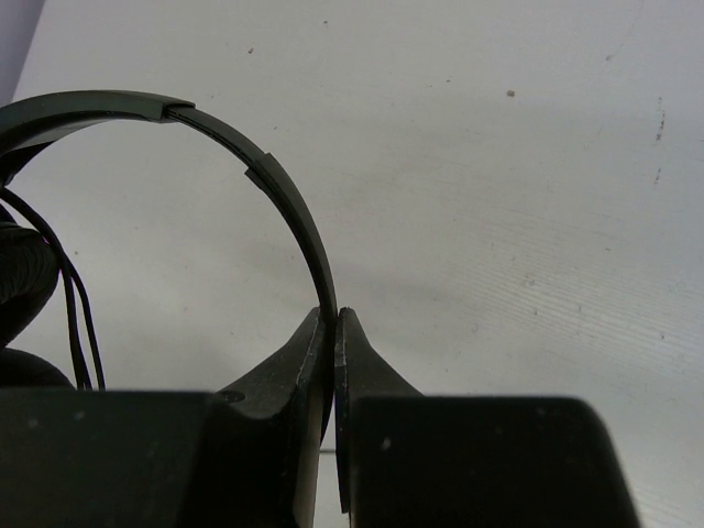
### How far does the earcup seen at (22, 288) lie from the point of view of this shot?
About 0.139 m

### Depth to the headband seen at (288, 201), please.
About 0.119 m

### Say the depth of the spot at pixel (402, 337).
About 0.365 m

